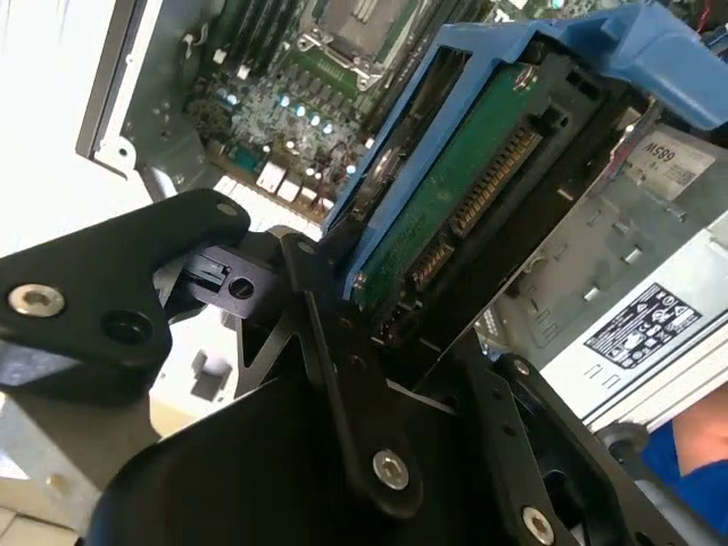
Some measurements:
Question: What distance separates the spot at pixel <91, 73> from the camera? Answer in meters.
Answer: 0.230 m

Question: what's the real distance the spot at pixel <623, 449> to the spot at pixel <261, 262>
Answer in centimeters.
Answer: 67.6 cm

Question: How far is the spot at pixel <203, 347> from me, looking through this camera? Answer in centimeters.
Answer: 55.2 cm

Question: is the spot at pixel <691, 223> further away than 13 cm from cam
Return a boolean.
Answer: true

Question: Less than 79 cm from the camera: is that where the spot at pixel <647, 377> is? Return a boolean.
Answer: true

